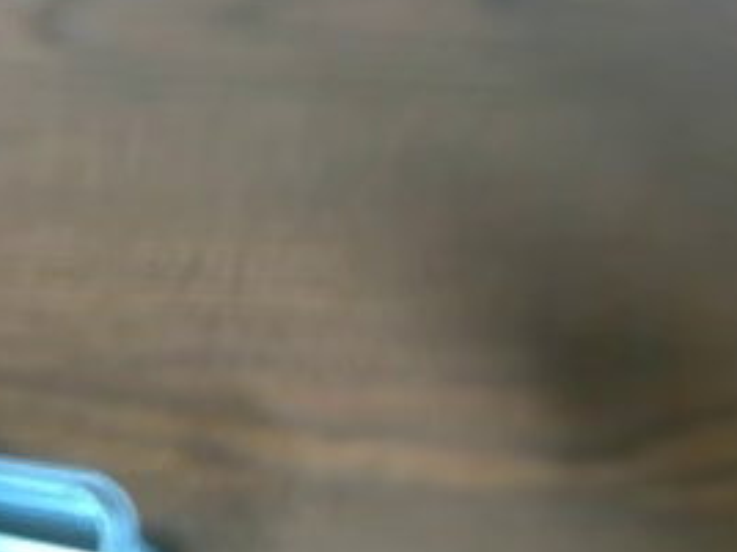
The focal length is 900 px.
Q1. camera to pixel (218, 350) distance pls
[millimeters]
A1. Its depth is about 389 millimeters.

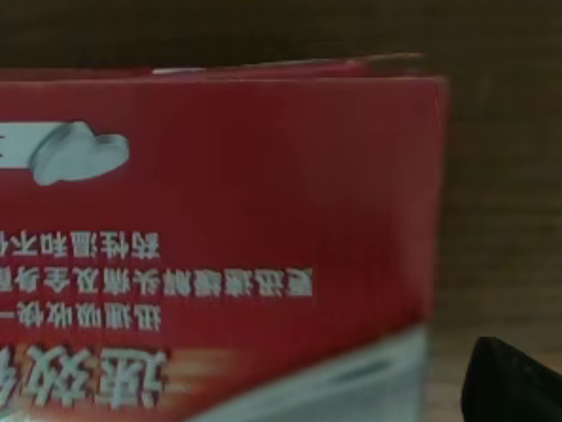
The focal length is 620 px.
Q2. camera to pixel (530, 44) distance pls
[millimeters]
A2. Its depth is about 107 millimeters.

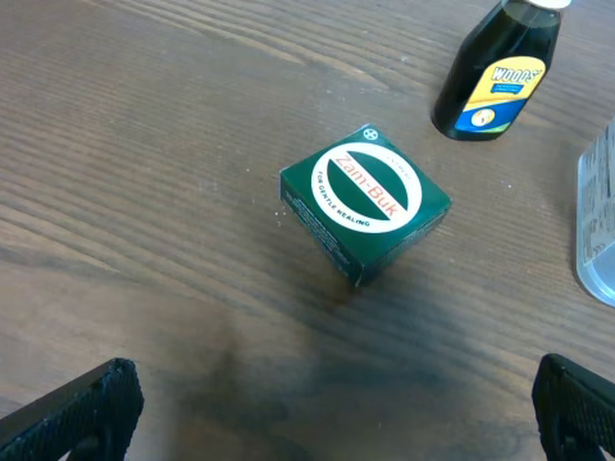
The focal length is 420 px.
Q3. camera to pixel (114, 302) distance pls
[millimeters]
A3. Its depth is about 195 millimeters.

